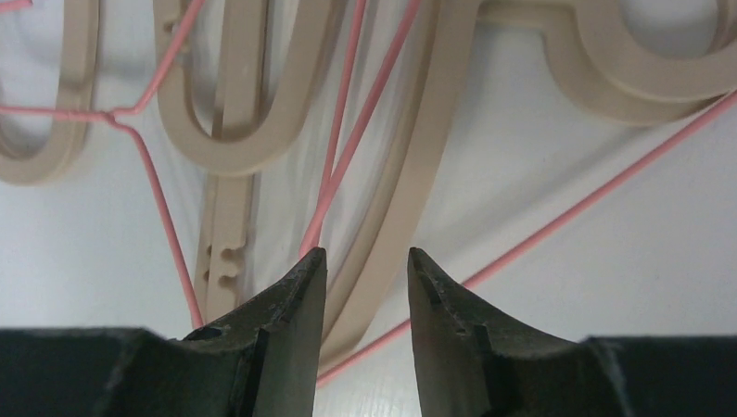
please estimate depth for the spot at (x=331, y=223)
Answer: ~20.4 centimeters.
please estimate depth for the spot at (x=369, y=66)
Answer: ~18.7 centimeters.
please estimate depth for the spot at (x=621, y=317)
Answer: ~18.1 centimeters.
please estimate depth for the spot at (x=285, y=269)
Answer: ~21.4 centimeters.
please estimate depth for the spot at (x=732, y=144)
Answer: ~16.0 centimeters.
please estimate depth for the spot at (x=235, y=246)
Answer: ~20.9 centimeters.
